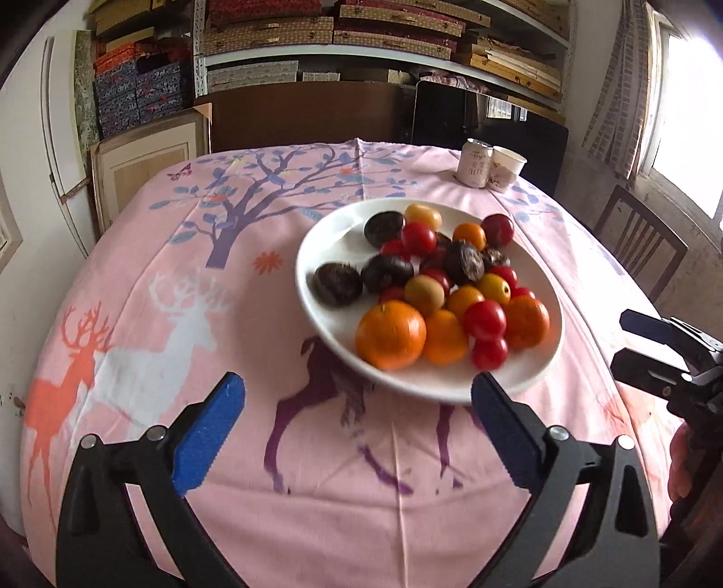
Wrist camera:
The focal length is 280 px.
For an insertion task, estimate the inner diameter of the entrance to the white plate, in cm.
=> Roughly 23.2cm.
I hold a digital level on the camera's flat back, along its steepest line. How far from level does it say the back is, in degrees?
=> Roughly 44 deg.
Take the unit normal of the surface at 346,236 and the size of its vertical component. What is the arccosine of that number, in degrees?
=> Roughly 35 deg.
